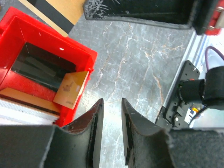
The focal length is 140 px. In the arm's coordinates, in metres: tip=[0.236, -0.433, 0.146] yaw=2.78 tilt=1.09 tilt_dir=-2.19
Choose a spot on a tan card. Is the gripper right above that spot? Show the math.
Tan card: pixel (71, 89)
Going straight down, the gripper lands at: (83, 104)
Error right in the picture ≈ -0.033 m
Error up in the picture ≈ 0.021 m
Picture right, in the arm's axes = (cos(yaw), sin(yaw)) = (cos(2.78), sin(2.78)) = (-0.935, 0.354)
Picture up, in the arm's axes = (-sin(yaw), cos(yaw)) = (-0.354, -0.935)
Move = error right · picture right + error up · picture up = -0.033 · (-0.935, 0.354) + 0.021 · (-0.354, -0.935) = (0.023, -0.031) m
Goal = tip + move = (0.236, -0.433) + (0.023, -0.031) = (0.259, -0.464) m
Distance to move = √(0.023² + (-0.031)²) = 0.039 m
Lined up (within 0.02 m)? 0.039 ≥ 0.02, so no
